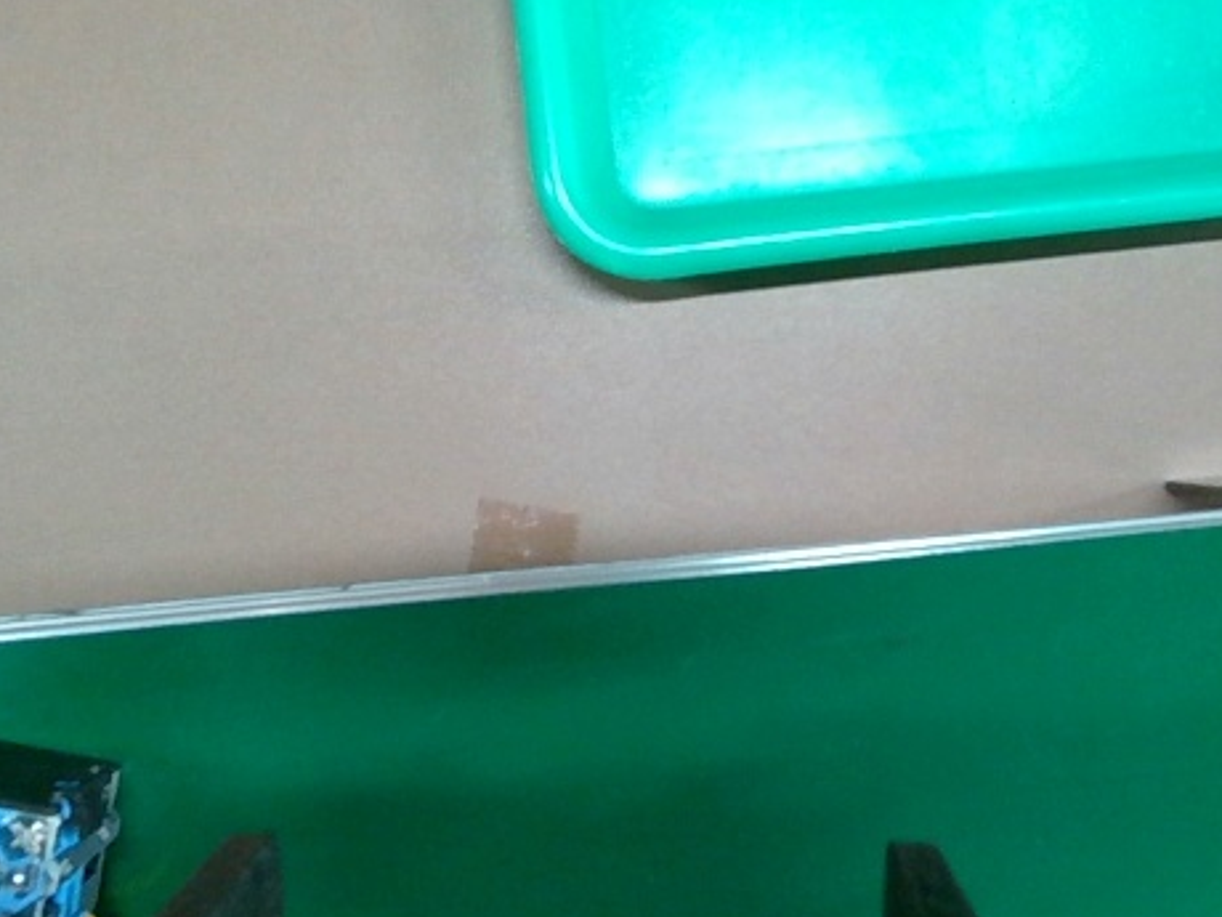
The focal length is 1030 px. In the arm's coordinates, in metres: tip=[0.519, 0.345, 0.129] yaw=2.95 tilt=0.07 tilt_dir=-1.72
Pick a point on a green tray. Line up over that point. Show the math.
Green tray: pixel (803, 54)
Where the gripper would land: (610, 744)
Error right in the picture: about 0.054 m
Error up in the picture: about 0.174 m
Picture right, in the arm's axes = (cos(yaw), sin(yaw)) = (cos(2.95), sin(2.95)) = (-0.982, 0.190)
Picture up, in the arm's axes = (-sin(yaw), cos(yaw)) = (-0.190, -0.982)
Move = error right * picture right + error up * picture up = 0.054 * (-0.982, 0.190) + 0.174 * (-0.190, -0.982) = (-0.086, -0.161) m
Target = tip + move = (0.519, 0.345) + (-0.086, -0.161) = (0.433, 0.184) m
Distance to move = sqrt((-0.086)^2 + (-0.161)^2) = 0.183 m
Lined up already (within 0.02 m)? 0.183 >= 0.02, so no
